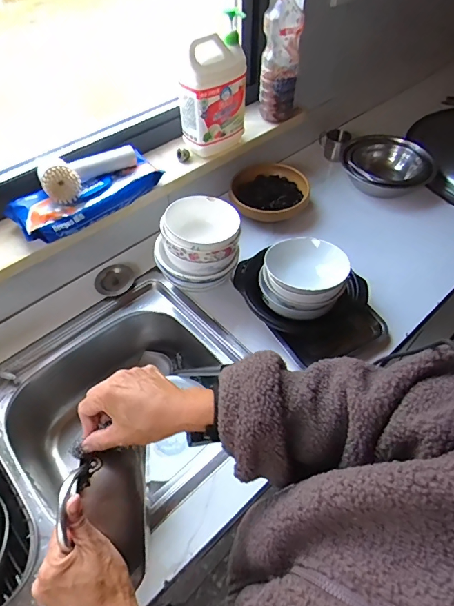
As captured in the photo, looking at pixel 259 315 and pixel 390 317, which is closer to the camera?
pixel 259 315

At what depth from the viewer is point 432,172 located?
1.01 metres

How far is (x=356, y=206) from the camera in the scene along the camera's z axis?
103.2 centimetres

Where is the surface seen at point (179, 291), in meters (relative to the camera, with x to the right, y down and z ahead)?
(-0.106, -0.025, 0.865)

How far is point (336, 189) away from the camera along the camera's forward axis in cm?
104.4

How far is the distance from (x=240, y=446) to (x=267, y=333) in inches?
16.52

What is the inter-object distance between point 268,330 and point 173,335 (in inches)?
9.43

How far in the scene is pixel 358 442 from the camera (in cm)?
34.9

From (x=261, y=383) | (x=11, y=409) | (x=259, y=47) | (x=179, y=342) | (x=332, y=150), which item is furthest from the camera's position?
(x=332, y=150)

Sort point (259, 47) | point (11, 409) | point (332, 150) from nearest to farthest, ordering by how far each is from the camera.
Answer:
point (11, 409), point (259, 47), point (332, 150)

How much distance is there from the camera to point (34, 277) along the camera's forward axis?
2.617 feet

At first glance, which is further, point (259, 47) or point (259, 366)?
point (259, 47)

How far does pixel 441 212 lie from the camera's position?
96.8cm

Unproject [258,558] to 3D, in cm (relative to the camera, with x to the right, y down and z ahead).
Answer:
(3.0, 24.4, 37.5)

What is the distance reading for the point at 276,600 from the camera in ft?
1.01

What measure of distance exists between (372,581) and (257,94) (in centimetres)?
105.1

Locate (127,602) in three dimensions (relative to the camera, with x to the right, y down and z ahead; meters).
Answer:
(-0.092, 0.279, 0.364)

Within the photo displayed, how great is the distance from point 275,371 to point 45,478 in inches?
23.88

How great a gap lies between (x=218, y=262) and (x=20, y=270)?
0.38 meters

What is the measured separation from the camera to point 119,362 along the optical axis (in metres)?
0.96

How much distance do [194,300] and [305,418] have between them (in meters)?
0.51

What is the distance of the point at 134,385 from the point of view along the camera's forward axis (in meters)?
0.41
